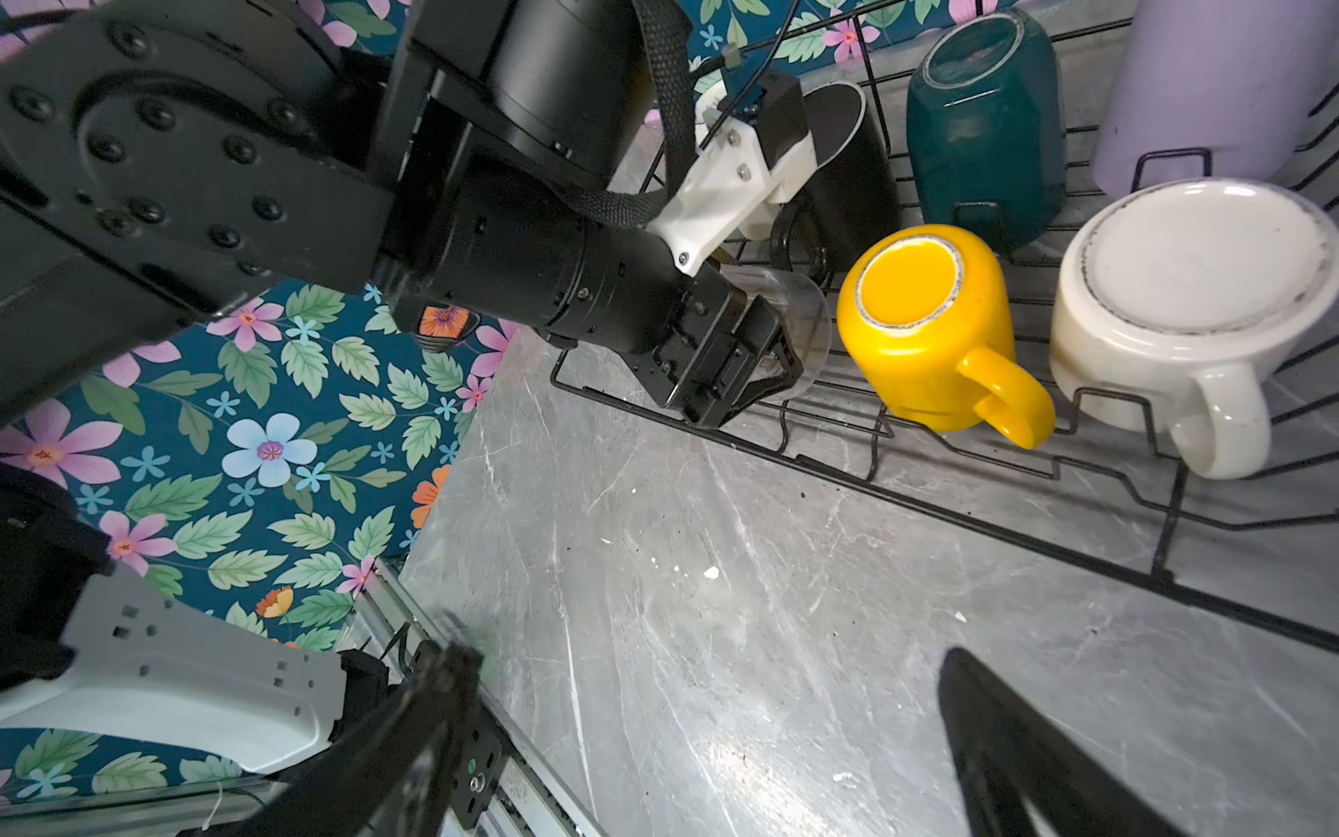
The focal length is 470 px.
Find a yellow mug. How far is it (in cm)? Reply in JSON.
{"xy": [929, 326], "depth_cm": 21.9}
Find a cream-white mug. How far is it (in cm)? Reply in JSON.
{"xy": [1187, 305], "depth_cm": 18.3}
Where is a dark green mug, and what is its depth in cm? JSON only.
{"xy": [985, 123], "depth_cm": 24.4}
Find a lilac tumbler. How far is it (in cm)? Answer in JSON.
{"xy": [1218, 88], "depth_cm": 21.5}
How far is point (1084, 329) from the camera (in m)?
0.20
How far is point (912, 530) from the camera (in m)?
0.31
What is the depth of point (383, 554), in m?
0.70
